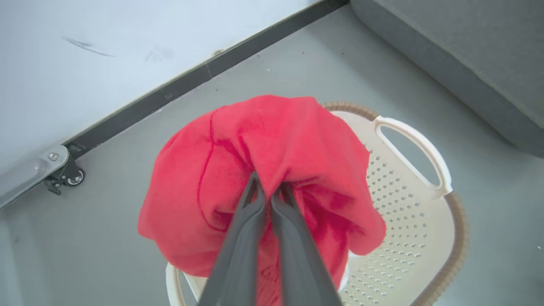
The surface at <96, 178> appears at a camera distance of 409 millimetres.
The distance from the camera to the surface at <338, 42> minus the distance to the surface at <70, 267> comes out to 180 millimetres.
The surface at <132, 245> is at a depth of 361 millimetres.
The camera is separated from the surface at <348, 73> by 492 millimetres.
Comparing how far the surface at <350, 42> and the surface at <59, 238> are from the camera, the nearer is the surface at <59, 238>.
